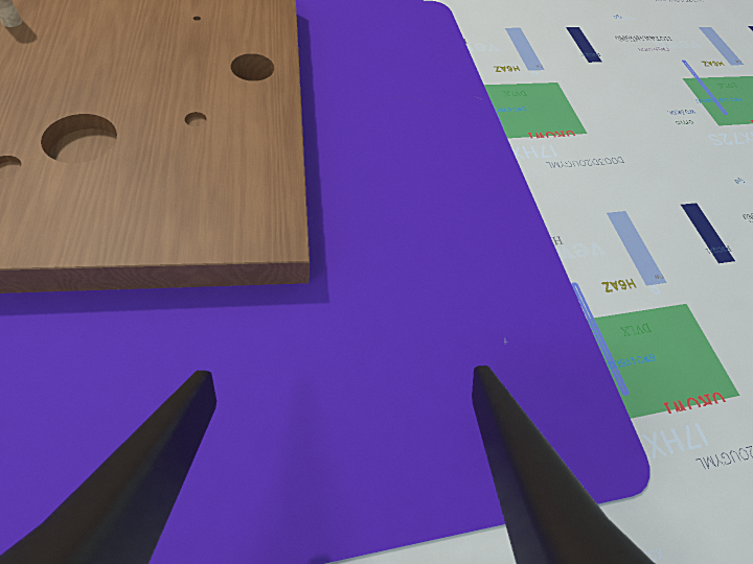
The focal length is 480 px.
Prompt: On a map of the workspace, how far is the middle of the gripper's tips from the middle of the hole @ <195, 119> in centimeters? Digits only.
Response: 17

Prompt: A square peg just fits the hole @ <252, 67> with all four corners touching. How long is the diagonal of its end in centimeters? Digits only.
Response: 2

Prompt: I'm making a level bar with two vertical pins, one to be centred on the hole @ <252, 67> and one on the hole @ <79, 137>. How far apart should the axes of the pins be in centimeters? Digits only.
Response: 10

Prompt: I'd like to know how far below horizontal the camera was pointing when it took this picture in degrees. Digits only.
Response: 59

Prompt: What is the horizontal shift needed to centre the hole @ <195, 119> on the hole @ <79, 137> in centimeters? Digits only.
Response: 5

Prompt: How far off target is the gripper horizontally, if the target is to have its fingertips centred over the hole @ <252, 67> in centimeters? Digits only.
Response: 20

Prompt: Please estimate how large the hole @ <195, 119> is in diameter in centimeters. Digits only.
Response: 1

